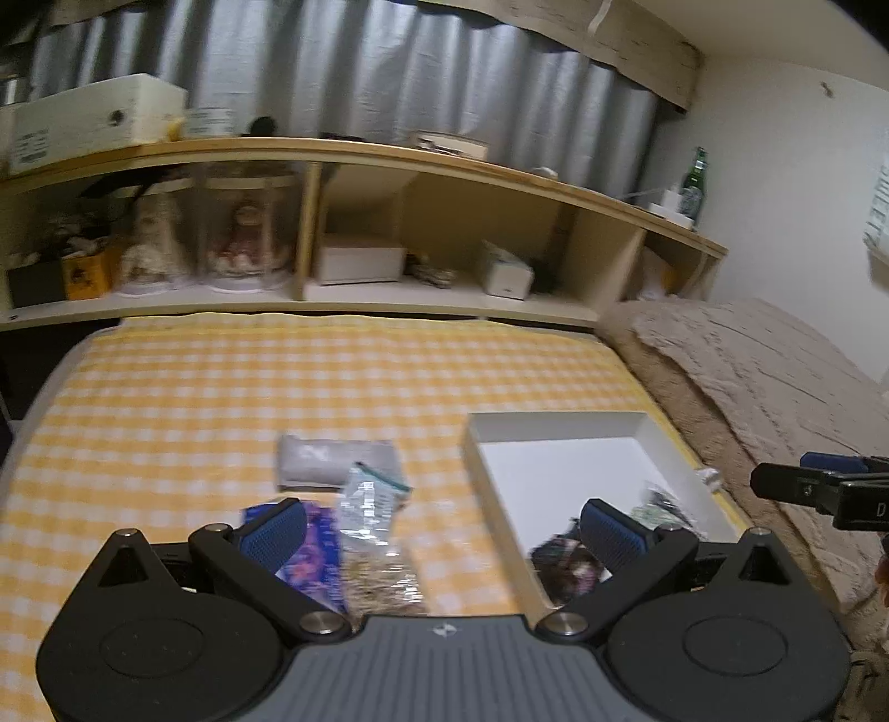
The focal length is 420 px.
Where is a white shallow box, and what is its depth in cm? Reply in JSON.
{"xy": [556, 425], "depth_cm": 56.2}
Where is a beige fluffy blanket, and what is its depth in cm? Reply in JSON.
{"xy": [750, 378], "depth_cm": 57.0}
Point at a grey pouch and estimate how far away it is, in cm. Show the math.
Location: (334, 461)
Edges: (275, 462), (400, 462)
Size in pixels = 400 − 275 = 125 px
Physical size ≈ 14.0 cm
Distance from the camera = focal length × physical size ÷ size in pixels = 420 × 14.0 ÷ 125 = 47.0 cm
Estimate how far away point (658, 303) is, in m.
0.780
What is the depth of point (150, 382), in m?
0.457
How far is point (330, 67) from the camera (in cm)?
64.9
